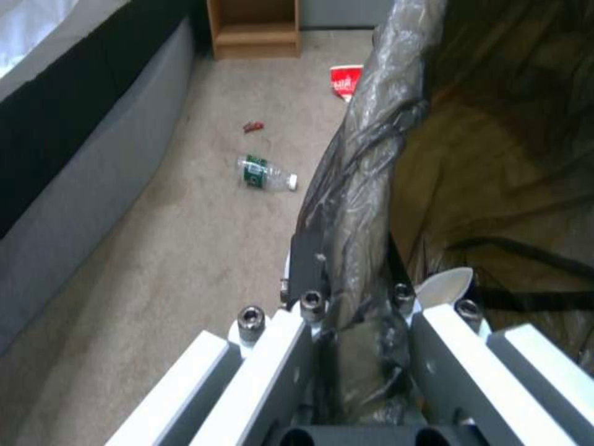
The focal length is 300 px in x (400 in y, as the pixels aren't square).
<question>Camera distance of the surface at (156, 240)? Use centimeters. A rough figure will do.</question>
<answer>I'd estimate 75 cm.</answer>
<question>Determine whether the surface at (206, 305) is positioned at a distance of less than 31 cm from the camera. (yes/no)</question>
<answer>No</answer>
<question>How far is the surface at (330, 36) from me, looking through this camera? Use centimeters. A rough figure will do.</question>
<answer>Around 153 cm.</answer>
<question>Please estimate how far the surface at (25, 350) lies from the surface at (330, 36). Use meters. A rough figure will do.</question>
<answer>It comes to 1.48 m.</answer>
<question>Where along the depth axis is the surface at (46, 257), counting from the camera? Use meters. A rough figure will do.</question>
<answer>Depth: 0.58 m.</answer>
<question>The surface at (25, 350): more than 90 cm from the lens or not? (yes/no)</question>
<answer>No</answer>
